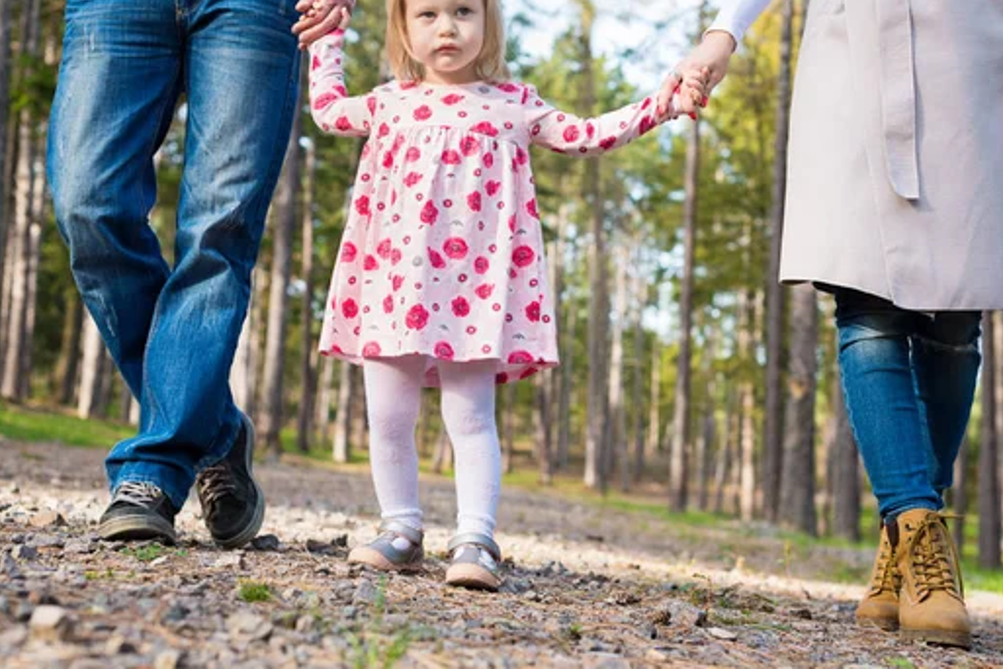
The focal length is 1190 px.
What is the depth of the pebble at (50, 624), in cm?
199.2
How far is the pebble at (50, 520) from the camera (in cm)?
384.0
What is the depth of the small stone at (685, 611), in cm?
311.9
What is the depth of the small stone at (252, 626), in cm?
219.3
